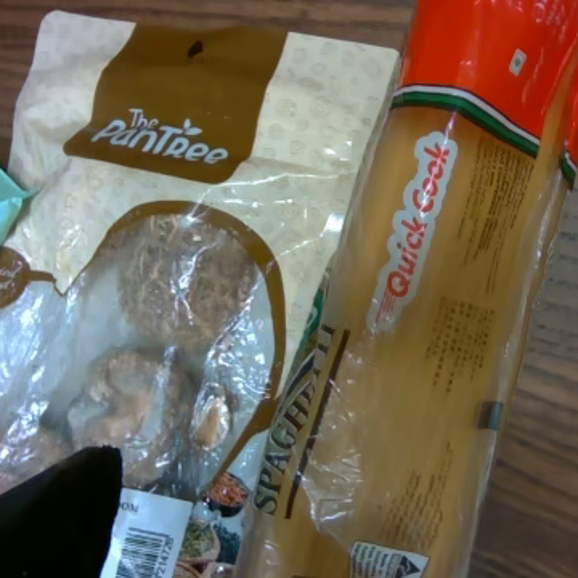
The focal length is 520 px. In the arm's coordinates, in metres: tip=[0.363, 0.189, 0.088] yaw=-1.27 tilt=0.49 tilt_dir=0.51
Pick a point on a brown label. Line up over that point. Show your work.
Brown label: pixel (185, 79)
Going straight down, the gripper lands at: (367, 428)
Gap right in the image ≈ -0.070 m
Gap up in the image ≈ 0.115 m
Image right, in the arm's axes = (cos(yaw), sin(yaw)) = (cos(-1.27), sin(-1.27)) = (0.296, -0.955)
Image up, in the arm's axes = (-sin(yaw), cos(yaw)) = (0.955, 0.296)
Move = gap right * image right + gap up * image up = -0.070 * (0.296, -0.955) + 0.115 * (0.955, 0.296) = (0.089, 0.101) m
Goal = tip + move = (0.363, 0.189) + (0.089, 0.101) = (0.452, 0.290) m
Distance to move = sqrt(0.089^2 + 0.101^2) = 0.135 m
Lined up already (within 0.02 m)? 0.135 >= 0.02, so no
